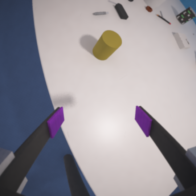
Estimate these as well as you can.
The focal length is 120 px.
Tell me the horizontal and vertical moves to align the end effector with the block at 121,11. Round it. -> Right: 6 cm, up: 22 cm
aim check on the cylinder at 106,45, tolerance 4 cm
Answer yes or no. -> No
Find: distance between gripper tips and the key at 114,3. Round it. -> 36 cm
